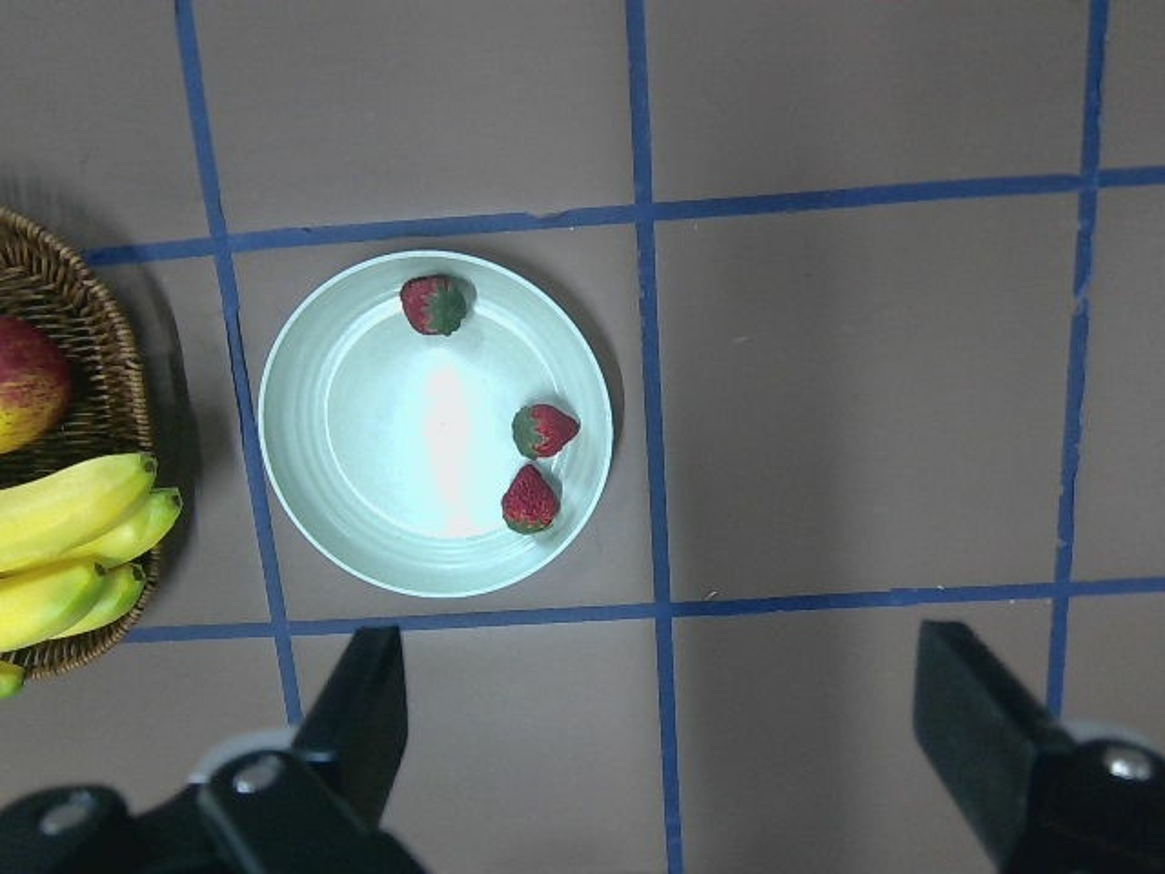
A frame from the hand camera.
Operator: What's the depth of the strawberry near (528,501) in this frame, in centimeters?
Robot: 47.4 centimeters
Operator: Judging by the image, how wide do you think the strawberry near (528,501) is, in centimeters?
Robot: 2.9 centimeters
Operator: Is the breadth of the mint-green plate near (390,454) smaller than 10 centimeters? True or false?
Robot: false
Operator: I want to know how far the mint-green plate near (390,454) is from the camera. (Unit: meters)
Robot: 0.494 meters
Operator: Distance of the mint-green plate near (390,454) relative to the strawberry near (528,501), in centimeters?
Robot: 8.8 centimeters
